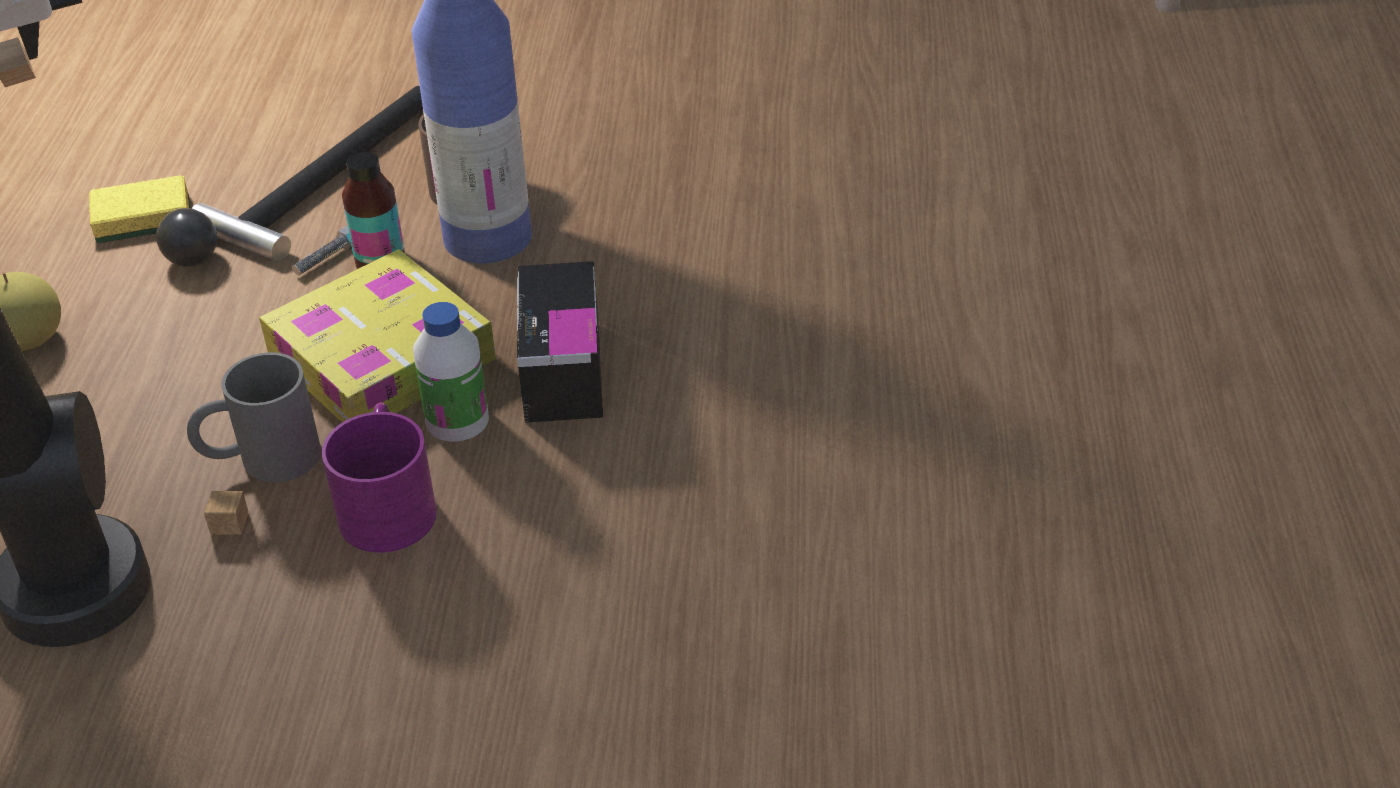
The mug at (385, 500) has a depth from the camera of 4.3 feet.
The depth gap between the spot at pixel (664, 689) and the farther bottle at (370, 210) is 1.1 feet.
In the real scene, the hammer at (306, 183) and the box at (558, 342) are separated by 1.4 feet, point to point.
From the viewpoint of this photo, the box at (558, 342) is 4.6 feet away.
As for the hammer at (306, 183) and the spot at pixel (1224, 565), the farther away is the hammer at (306, 183).
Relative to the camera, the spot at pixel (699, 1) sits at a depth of 6.6 feet.
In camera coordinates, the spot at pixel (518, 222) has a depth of 5.3 feet.
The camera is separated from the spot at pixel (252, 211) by 5.4 feet.
